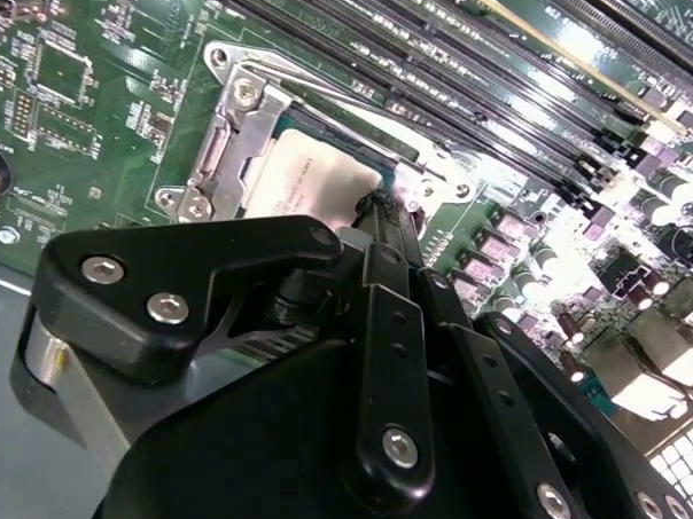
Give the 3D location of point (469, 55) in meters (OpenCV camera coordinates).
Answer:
(0.039, -0.064, 0.141)

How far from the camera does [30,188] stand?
0.173m

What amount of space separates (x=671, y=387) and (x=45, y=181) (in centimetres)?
25.1

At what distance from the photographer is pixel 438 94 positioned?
0.147 metres

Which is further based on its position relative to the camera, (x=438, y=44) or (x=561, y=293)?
(x=561, y=293)

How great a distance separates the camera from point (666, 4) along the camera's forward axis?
0.132 metres

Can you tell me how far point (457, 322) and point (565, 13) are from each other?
10.1 cm

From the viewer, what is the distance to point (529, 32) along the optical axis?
0.137m

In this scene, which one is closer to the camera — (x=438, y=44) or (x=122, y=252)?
(x=122, y=252)

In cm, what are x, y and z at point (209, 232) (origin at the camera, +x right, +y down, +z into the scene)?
(-2.8, -0.6, 9.3)

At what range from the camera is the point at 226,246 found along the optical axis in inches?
3.63

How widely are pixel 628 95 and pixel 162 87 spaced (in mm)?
142

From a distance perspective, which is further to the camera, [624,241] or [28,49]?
[624,241]

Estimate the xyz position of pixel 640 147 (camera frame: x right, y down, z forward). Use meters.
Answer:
(0.093, -0.035, 0.140)

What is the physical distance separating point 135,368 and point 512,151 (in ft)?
0.446

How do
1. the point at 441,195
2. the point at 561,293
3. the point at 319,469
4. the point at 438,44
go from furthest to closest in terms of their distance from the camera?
the point at 561,293, the point at 441,195, the point at 438,44, the point at 319,469

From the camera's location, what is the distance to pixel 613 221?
0.557ft

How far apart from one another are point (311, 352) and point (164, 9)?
0.122 m

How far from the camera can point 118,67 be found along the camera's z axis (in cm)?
14.9

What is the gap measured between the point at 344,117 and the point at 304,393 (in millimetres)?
105

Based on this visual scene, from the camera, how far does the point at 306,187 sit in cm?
15.8

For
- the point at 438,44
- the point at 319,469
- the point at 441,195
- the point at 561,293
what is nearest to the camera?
the point at 319,469

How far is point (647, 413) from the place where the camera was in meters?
0.177
